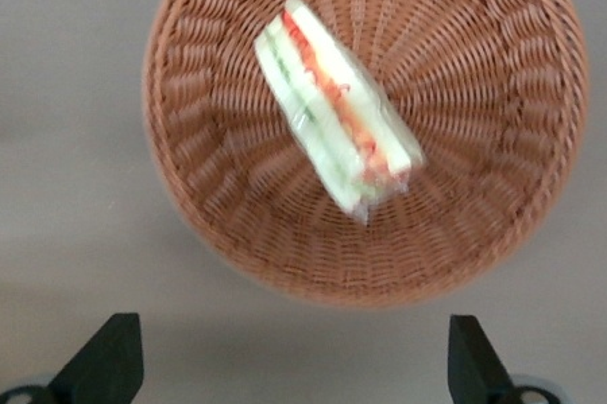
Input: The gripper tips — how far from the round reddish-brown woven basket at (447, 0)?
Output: 27.0 cm
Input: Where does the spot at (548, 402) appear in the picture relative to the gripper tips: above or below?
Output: below
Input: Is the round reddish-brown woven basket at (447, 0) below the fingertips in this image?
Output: no
